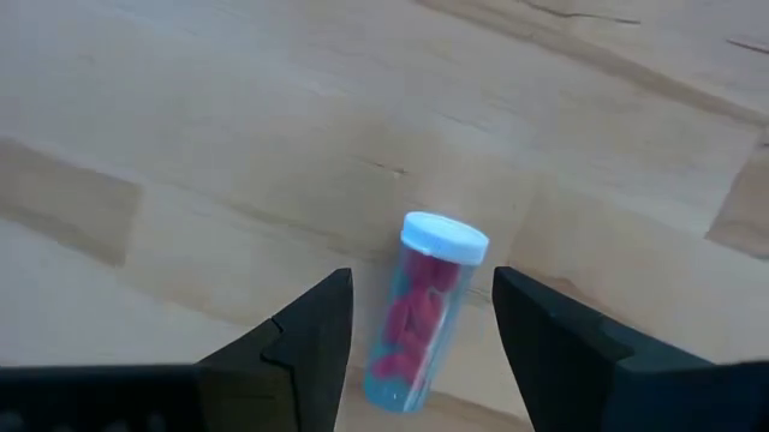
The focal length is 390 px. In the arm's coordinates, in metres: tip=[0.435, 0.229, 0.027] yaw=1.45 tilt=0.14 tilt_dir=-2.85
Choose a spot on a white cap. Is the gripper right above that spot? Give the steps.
White cap: pixel (445, 239)
Where the gripper would land: (429, 270)
Offset right in the picture ≈ 0.005 m
Offset up in the picture ≈ 0.010 m
Picture right, in the arm's axes = (cos(yaw), sin(yaw)) = (cos(1.45), sin(1.45)) = (0.121, 0.993)
Picture up, in the arm's axes = (-sin(yaw), cos(yaw)) = (-0.993, 0.121)
Move = offset right * picture right + offset up * picture up = 0.005 * (0.121, 0.993) + 0.010 * (-0.993, 0.121) = (-0.009, 0.006) m
New position = tip + move = (0.435, 0.229) + (-0.009, 0.006) = (0.426, 0.235) m
Length of the move = sqrt((-0.009)^2 + 0.006^2) = 0.011 m
Lined up (within 0.02 m)? 0.011 < 0.02, so yes
